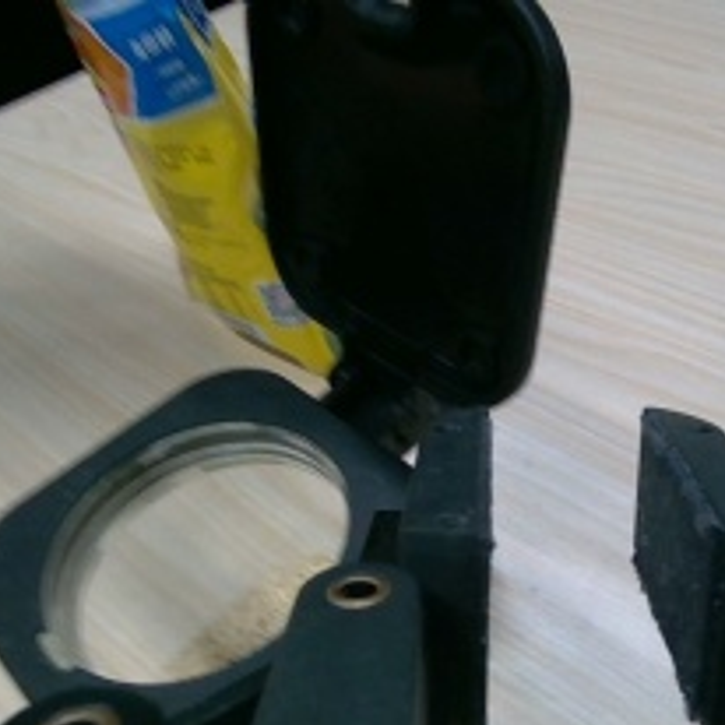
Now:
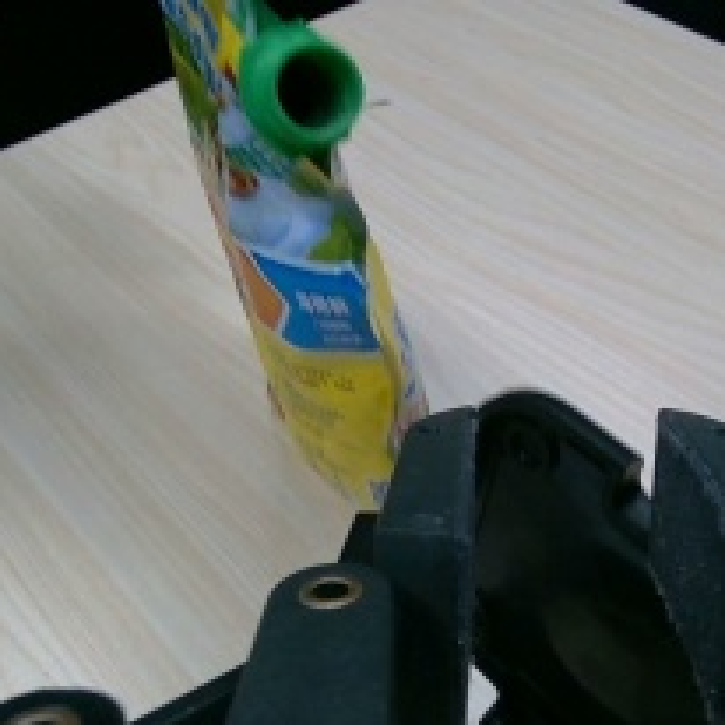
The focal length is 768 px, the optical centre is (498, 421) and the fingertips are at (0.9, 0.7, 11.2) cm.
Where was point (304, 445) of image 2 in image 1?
[196, 273]
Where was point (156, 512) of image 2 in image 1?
[76, 386]
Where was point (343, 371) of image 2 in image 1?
[197, 138]
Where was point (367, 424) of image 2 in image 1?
[234, 198]
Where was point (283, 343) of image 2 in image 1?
[140, 125]
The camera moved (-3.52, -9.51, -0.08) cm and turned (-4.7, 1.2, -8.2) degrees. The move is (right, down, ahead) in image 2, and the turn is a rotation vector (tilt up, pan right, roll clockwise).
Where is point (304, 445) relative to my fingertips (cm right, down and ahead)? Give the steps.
Same point in image 1: (196, 273)
Lens distortion: small
With the camera's turn undone = (196, 273) rotated by (4.7, -1.2, 8.2) degrees = (200, 161)
Parallax in y = 161 - 445 = -284 px
Pixels from centre = 161 - 421 = -260 px
Depth = (focal length × move down - pixels from centre × move ahead) / parallax = (768 × (-9.51) - (-260) × (-0.08)) / (-284) = (-7303.68 - 20.8) / (-284) = -7324.48 / (-284) = 25.8 cm
Right of the camera = (x - centre x) × depth / focal length = (304 - 498) × 25.8 / 768 = -6.5 cm
Down from the camera = (y - centre y) × depth / focal length = (445 - 421) × 25.8 / 768 = 0.8 cm
From the fingertips = (right, down, depth) - fingertips = (-6.5, 0.8, 25.8) - (0.9, 0.7, 11.2) = (-7.4, 0.1, 14.6) cm
Between the fingers? no
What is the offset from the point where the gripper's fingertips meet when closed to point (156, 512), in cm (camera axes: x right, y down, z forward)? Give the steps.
Same point in image 1: (76, 386)
Lens distortion: small
With the camera's turn undone = (76, 386) rotated by (4.7, -1.2, 8.2) degrees = (64, 259)
Parallax in y = 259 - 512 = -253 px
Pixels from centre = 259 - 421 = -162 px
Depth = (focal length × move down - pixels from centre × move ahead) / parallax = (768 × (-9.51) - (-162) × (-0.08)) / (-253) = (-7303.68 - 12.96) / (-253) = -7316.64 / (-253) = 28.9 cm
Right of the camera = (x - centre x) × depth / focal length = (156 - 498) × 28.9 / 768 = -12.9 cm
Down from the camera = (y - centre y) × depth / focal length = (512 - 421) × 28.9 / 768 = 3.4 cm
From the fingertips = (right, down, depth) - fingertips = (-12.9, 3.4, 28.9) - (0.9, 0.7, 11.2) = (-13.8, 2.7, 17.7) cm
Between the fingers? no
